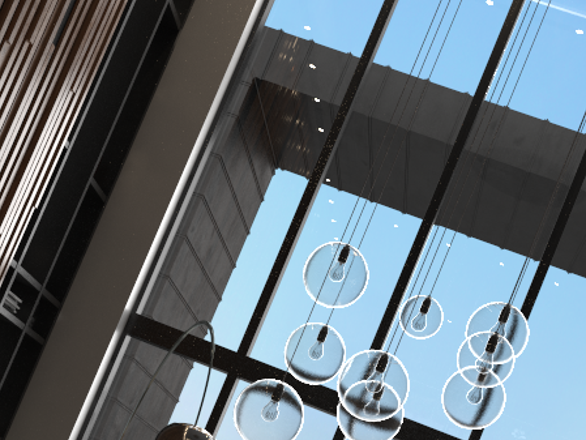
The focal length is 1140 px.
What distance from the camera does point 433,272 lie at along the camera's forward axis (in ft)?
26.8

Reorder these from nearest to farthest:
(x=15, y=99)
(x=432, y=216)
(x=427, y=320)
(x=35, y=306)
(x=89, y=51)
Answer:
1. (x=427, y=320)
2. (x=15, y=99)
3. (x=89, y=51)
4. (x=35, y=306)
5. (x=432, y=216)

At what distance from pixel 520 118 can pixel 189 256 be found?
2.53 metres

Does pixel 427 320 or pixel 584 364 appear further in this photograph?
pixel 584 364

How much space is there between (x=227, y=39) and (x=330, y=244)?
460cm

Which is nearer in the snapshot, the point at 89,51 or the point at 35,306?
the point at 89,51

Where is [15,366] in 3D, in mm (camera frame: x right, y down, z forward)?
(-1936, 997, 7876)

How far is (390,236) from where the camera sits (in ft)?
27.1

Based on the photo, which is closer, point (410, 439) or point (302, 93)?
point (410, 439)

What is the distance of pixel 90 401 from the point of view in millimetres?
7910

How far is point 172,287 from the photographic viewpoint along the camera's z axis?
8.29m

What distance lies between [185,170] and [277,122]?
790 mm

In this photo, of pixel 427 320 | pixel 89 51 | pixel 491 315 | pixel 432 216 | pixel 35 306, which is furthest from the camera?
pixel 432 216

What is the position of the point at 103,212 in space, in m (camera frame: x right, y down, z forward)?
(-1.34, -0.05, 8.23)

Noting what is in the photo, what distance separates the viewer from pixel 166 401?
26.3 ft

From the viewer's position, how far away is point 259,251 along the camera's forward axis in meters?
8.32

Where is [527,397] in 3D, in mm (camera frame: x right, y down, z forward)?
(1614, 1204, 7823)

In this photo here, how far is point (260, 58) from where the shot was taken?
28.9ft

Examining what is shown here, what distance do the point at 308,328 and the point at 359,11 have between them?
4844 millimetres

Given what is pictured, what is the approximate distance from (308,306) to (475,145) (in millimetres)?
1641

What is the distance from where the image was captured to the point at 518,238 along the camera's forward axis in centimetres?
820

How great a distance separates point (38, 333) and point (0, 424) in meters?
0.69

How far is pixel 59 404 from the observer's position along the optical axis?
25.6ft
